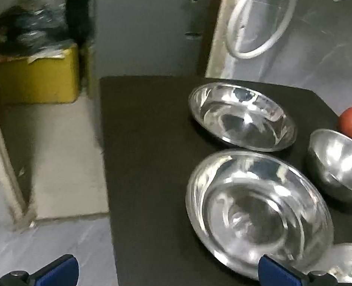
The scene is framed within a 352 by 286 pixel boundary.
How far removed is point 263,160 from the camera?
1.041ft

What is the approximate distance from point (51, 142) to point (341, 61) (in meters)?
1.349

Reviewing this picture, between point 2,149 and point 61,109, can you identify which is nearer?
point 2,149

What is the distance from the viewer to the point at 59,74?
1.485 meters

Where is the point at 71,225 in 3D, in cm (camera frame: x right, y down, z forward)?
(-43.0, 32.8, 105.6)

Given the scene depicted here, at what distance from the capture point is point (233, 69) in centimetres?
82.3

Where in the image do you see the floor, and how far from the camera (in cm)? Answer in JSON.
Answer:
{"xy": [6, 250], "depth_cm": 90.6}

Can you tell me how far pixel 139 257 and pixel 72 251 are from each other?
2.872 feet

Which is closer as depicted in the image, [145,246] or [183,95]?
[145,246]

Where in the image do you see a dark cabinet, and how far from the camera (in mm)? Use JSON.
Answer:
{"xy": [146, 14], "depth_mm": 984}

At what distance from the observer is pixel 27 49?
1312mm

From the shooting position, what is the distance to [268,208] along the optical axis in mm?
291

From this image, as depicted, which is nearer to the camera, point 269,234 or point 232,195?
point 269,234

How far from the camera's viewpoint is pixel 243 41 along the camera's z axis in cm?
76.2

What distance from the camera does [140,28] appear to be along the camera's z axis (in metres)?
1.021

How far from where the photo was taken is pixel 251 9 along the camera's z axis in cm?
69.6

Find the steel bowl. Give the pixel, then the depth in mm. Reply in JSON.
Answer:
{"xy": [345, 166], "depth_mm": 361}

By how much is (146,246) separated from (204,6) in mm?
996

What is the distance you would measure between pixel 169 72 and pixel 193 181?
38.71 inches

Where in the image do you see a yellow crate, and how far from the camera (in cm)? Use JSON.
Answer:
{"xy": [37, 76], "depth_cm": 145.0}

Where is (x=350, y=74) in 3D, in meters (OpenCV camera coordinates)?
(0.365, -0.160, 0.498)
